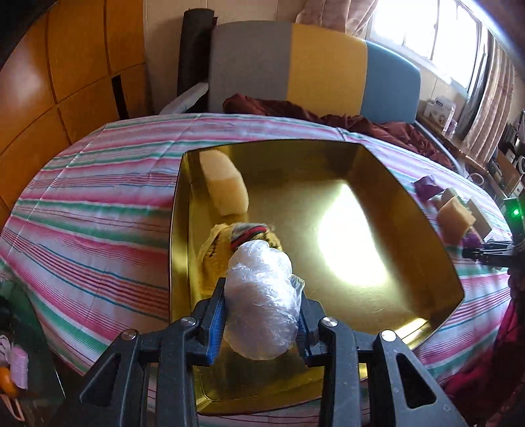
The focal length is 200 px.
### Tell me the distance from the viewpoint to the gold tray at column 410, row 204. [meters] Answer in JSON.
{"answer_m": 0.202}

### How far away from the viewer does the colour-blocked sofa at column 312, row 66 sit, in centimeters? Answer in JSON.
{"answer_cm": 67.2}

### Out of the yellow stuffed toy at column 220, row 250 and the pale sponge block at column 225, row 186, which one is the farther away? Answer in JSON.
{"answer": "pale sponge block"}

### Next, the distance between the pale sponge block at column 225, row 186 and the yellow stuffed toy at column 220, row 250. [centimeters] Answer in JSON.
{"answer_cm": 7.8}

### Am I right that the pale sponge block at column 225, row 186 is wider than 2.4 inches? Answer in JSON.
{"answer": false}

